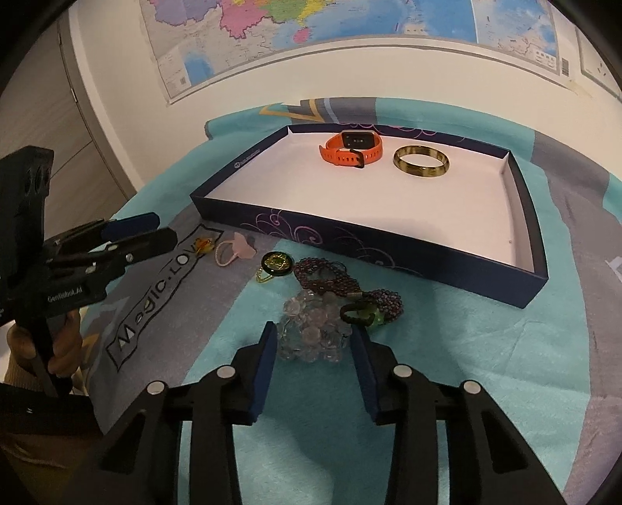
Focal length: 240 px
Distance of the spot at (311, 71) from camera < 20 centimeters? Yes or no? no
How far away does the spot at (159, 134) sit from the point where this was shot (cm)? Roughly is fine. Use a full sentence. The depth of the spot at (159, 134) is 65 centimeters.
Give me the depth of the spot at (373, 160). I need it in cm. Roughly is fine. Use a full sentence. The depth at the spot at (373, 160) is 23 centimeters.
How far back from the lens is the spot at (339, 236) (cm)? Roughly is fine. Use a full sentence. Looking through the camera, the spot at (339, 236) is about 15 centimeters away.
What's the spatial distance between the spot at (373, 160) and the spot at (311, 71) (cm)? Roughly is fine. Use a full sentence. Taking depth into account, the spot at (373, 160) and the spot at (311, 71) are 25 centimeters apart.
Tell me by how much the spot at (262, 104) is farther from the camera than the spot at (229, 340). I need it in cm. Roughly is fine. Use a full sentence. From the camera, the spot at (262, 104) is more distant than the spot at (229, 340) by 27 centimeters.
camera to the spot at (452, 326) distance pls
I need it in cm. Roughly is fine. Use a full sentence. The camera sees the spot at (452, 326) at a depth of 11 centimeters.
